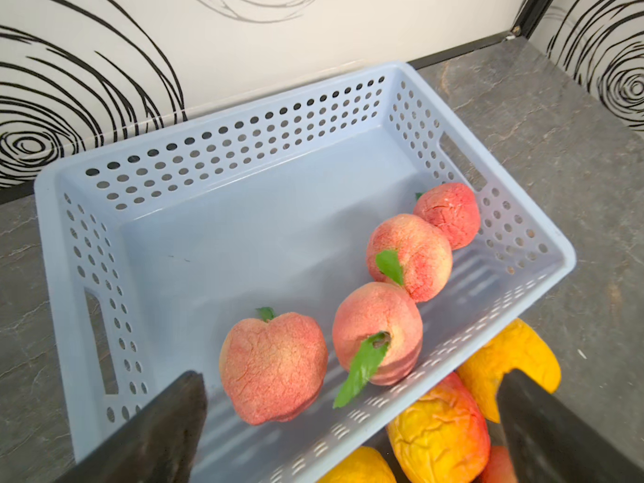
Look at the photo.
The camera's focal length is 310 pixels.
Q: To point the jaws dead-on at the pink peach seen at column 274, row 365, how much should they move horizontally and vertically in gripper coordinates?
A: 4.9 cm to the left; 9.0 cm down
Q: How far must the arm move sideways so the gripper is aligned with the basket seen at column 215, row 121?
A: 11.7 cm to the left
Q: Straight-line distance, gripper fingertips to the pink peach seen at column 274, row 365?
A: 12.8 cm
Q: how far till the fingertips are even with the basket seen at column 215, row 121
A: 21.3 cm
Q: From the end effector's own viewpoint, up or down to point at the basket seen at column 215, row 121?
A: up
